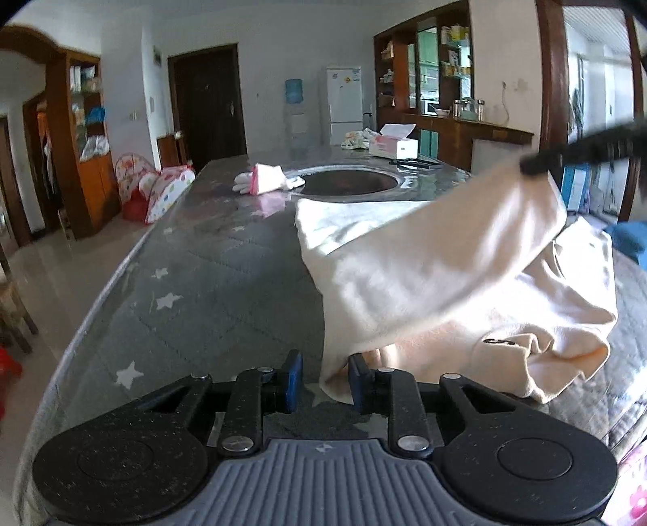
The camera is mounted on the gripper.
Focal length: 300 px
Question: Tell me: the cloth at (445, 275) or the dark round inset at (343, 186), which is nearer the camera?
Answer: the cloth

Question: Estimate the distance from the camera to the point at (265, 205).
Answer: 18.4 inches

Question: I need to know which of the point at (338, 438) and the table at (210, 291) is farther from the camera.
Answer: the table at (210, 291)

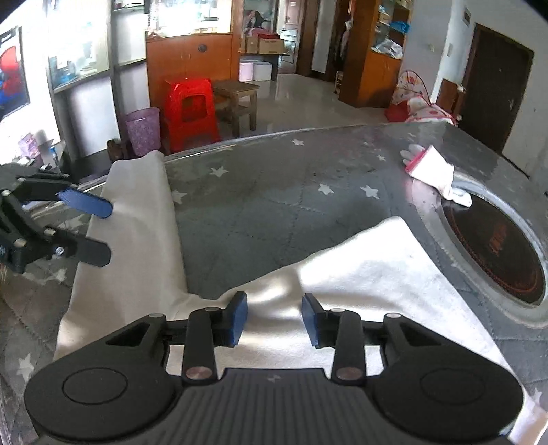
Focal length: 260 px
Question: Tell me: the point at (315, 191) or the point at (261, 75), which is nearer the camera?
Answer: the point at (315, 191)

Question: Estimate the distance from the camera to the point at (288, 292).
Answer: 6.8 inches

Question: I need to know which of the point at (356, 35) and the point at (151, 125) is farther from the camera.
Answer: the point at (356, 35)

